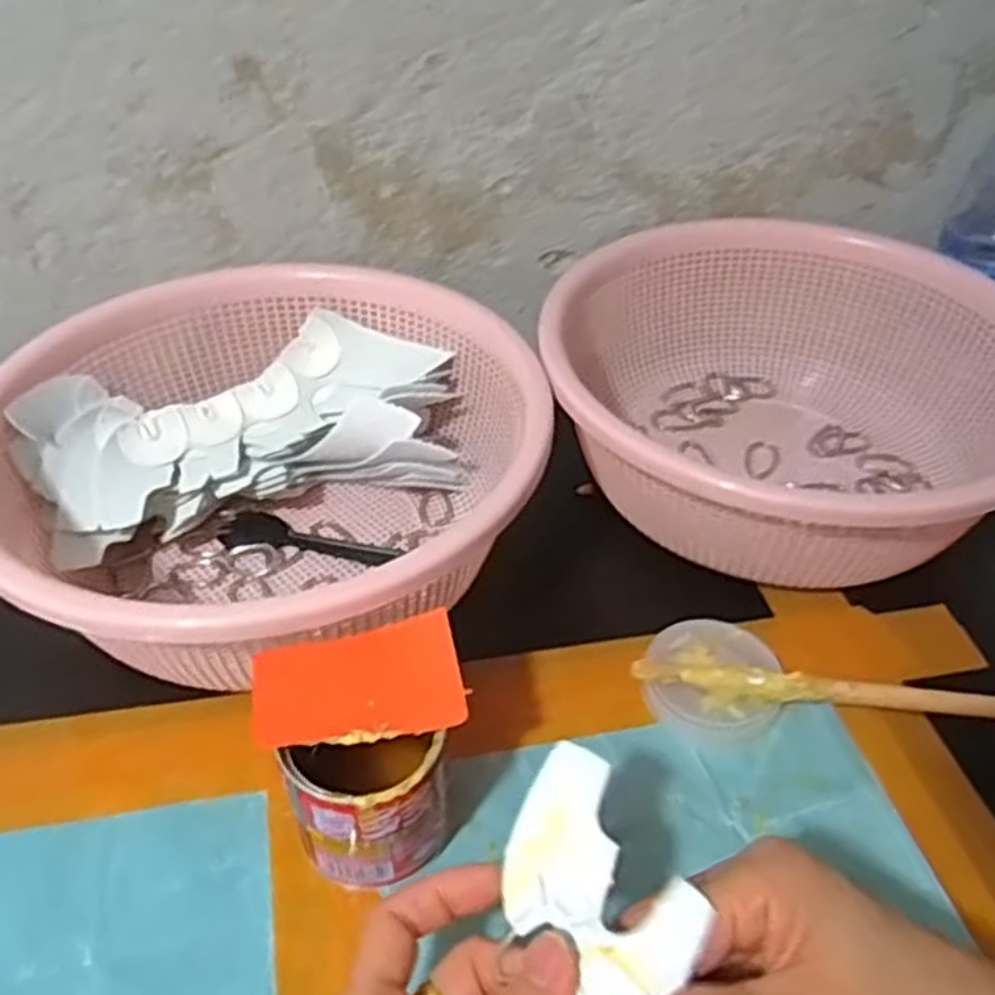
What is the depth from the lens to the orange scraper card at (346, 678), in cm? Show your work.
Edge pixels: (251, 718), (460, 667)
Actual span parallel to the image plane ~ 8.3 cm
Span in the image = sqrt((460 - 251)**2 + (718 - 667)**2) = 215 px
Focal length ~ 890 px
Distance from the camera = focal length * actual span / span in the image = 890 * 8.3 / 215 = 34.4 cm
